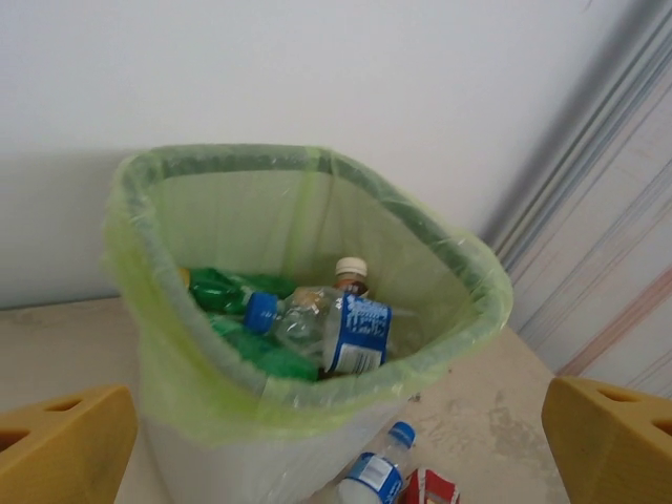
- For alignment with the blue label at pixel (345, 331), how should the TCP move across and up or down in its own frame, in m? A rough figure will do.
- 0.01 meters to the right; 0.13 meters down
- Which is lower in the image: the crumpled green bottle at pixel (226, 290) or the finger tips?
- the finger tips
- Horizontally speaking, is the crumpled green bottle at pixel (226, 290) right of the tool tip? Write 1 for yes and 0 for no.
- 0
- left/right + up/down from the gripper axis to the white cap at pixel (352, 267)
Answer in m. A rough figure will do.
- 0.02 meters to the right; 0.13 meters down
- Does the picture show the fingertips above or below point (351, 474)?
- above
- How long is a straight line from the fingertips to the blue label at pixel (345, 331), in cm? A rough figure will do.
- about 23 centimeters
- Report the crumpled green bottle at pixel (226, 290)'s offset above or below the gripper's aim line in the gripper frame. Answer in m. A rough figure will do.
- 0.13 meters down
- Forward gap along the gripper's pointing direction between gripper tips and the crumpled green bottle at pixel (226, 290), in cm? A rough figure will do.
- about 26 centimeters
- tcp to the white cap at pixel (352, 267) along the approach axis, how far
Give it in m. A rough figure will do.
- about 0.30 meters
